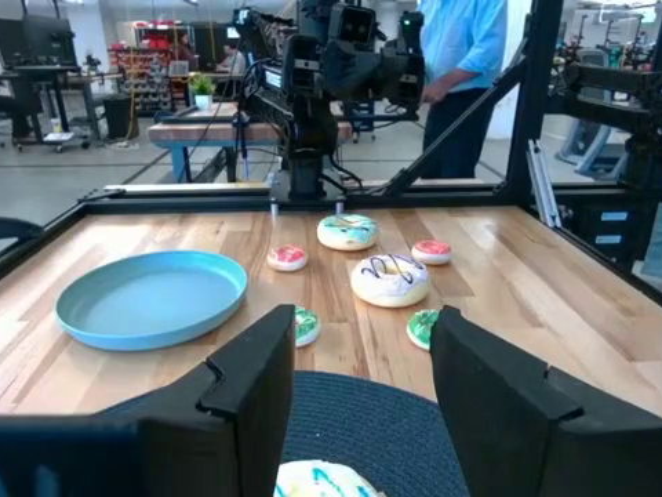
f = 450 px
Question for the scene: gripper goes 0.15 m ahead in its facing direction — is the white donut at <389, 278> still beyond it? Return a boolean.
True
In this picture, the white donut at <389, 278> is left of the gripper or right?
Right.
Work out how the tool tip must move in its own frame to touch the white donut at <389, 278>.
0.051 m right / 0.128 m down / 0.330 m forward.
